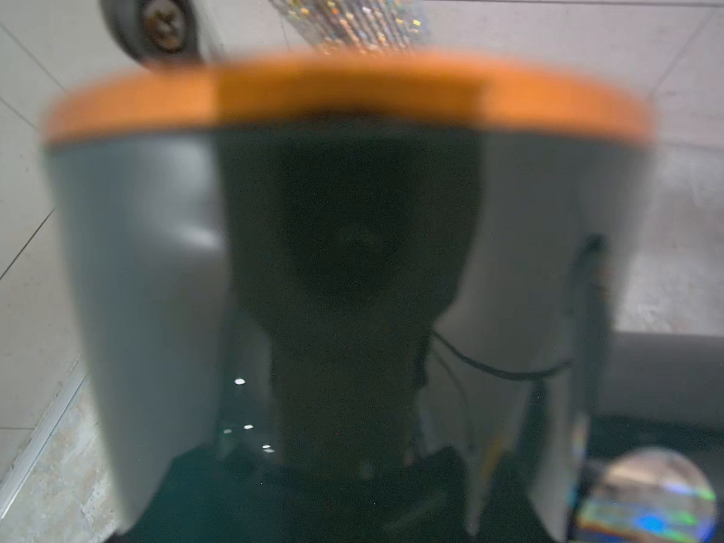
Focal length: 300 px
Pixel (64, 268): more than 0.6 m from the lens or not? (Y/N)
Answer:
N
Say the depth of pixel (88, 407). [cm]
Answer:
around 20.5 cm
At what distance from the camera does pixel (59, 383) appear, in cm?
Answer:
around 22.8 cm
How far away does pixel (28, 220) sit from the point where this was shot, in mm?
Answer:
around 215 mm
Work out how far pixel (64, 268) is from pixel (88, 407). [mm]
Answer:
around 107 mm
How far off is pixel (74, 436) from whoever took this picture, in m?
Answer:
around 0.198 m
